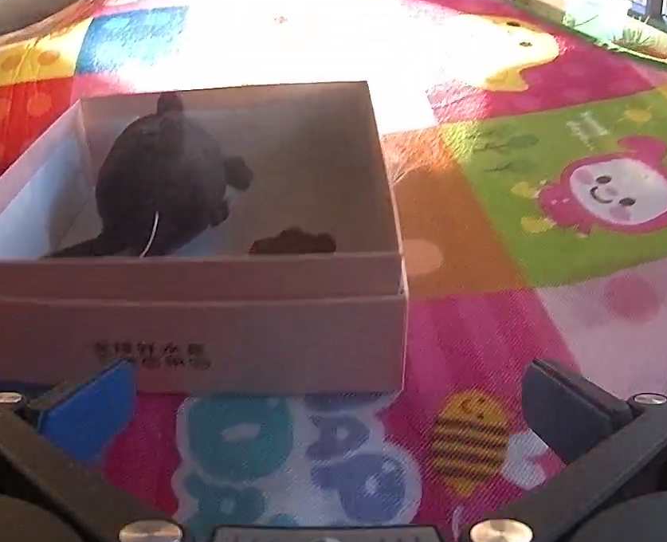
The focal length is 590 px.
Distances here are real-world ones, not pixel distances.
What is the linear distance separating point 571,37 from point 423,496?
0.48m

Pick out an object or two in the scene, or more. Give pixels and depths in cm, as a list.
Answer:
- plush (166,184): 31.0 cm

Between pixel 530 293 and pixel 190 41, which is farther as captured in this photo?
pixel 190 41

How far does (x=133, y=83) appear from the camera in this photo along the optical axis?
0.46 m

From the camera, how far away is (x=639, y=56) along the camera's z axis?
1.552 ft

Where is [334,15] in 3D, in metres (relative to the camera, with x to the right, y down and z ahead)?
(0.001, -0.232, 0.508)

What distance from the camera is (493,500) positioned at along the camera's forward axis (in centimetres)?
19.6

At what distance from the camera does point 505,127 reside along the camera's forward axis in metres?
0.42

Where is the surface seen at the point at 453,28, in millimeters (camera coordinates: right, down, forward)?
(113, -224, 513)

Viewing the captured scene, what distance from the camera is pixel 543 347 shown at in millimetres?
256

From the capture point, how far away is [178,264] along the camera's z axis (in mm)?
203

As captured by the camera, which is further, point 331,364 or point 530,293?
point 530,293

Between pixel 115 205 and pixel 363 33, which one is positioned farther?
pixel 363 33

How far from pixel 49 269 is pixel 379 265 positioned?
0.12 metres

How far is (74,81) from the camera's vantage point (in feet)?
1.50

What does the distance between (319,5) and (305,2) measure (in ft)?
0.05

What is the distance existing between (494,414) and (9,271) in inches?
7.85

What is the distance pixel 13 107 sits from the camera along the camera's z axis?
0.45 meters
